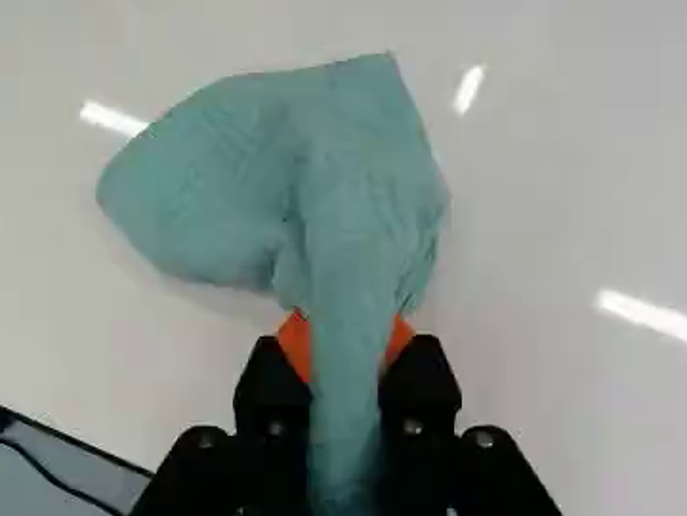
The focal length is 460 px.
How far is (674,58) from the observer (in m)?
0.267

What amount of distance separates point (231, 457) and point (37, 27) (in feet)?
0.963

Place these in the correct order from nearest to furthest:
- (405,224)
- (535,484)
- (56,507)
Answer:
(535,484) → (405,224) → (56,507)

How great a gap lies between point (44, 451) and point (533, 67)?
1.060m

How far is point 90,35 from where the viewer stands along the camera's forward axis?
10.72 inches

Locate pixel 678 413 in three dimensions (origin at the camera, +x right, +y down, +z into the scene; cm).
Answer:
(14.4, 6.7, 19.5)

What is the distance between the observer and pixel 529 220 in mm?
228

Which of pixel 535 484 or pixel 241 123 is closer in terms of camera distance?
pixel 535 484

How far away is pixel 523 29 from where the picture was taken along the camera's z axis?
27.5 cm

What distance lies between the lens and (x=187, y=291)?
8.43 inches

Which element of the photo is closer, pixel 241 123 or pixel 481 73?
pixel 241 123

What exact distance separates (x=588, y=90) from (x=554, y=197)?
0.251ft

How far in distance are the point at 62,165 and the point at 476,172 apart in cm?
21.9

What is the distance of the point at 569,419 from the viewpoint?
195 millimetres

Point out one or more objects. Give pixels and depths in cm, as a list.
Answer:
- green towel [353,201]: 15.2 cm

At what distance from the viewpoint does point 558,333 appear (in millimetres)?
208

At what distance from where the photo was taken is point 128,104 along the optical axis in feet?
0.833

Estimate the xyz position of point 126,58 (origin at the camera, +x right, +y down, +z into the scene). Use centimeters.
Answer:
(-12.9, -11.8, 26.6)
